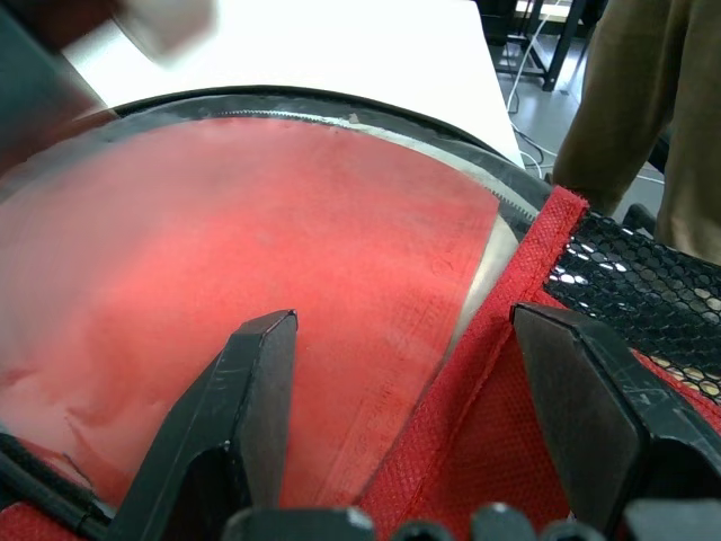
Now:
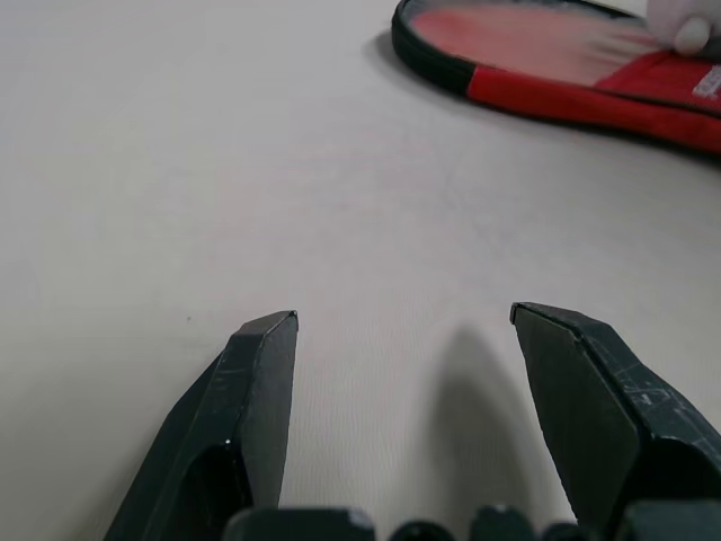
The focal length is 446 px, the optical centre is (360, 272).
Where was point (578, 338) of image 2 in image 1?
on the gripper
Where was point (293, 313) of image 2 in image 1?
on the gripper
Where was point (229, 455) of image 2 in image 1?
on the gripper
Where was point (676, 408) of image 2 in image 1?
on the gripper
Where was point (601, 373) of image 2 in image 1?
on the gripper
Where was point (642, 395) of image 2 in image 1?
on the gripper
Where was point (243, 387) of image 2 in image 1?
on the gripper
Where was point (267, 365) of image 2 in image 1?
on the gripper
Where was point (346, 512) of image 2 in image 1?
on the gripper
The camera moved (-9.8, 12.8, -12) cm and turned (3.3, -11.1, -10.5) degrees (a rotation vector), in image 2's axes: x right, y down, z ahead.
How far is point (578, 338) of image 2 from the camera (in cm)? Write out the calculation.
Match in image 1: it moves with the camera, so can't triangulate
Depth ≈ 7.5 cm
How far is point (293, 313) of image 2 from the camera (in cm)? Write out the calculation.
Match in image 1: it moves with the camera, so can't triangulate
Depth ≈ 10.5 cm
